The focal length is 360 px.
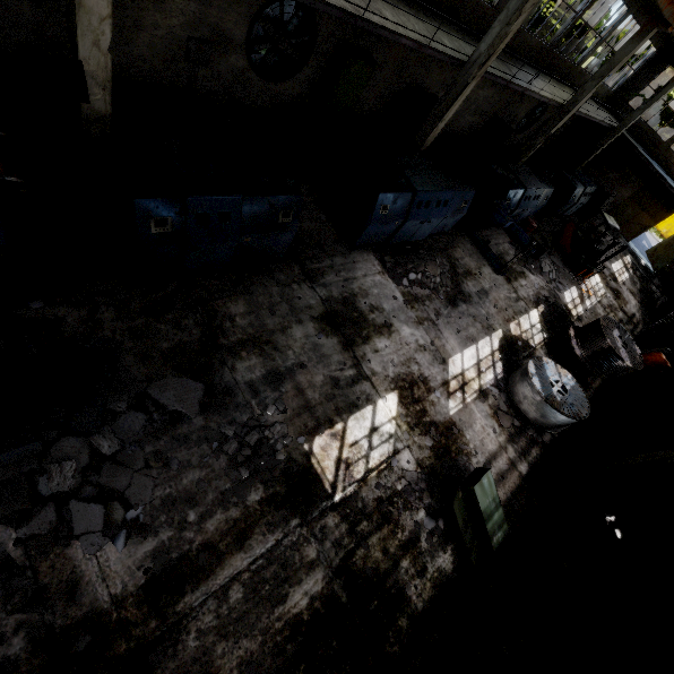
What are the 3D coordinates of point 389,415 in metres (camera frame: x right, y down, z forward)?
(1.20, 1.79, 8.19)

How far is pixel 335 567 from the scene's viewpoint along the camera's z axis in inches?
239

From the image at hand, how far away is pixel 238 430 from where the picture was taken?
6406 mm

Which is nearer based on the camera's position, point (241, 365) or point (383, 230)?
point (241, 365)

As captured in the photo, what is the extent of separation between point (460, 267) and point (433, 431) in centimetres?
682

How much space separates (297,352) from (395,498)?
3.58 m

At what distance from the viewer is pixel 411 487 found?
7528 mm

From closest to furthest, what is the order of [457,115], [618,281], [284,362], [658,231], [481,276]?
1. [284,362]
2. [481,276]
3. [457,115]
4. [618,281]
5. [658,231]

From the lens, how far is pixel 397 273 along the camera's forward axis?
1097 cm

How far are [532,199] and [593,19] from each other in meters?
18.1

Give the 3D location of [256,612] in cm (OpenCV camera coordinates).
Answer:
(-118, 401, 527)

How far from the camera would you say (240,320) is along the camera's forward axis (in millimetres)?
7521

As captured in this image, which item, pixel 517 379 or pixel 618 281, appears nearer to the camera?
pixel 517 379

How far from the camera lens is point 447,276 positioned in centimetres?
1225

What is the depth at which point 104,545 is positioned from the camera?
484 cm

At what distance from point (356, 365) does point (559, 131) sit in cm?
2737

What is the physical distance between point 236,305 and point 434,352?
18.0 feet

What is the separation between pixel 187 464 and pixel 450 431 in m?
6.03

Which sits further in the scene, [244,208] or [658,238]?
[658,238]

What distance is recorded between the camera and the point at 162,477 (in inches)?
217

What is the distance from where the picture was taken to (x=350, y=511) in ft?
21.9

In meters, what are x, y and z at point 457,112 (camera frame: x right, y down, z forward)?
(5.74, -10.68, 17.22)

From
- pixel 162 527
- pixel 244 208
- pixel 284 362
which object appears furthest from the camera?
pixel 284 362
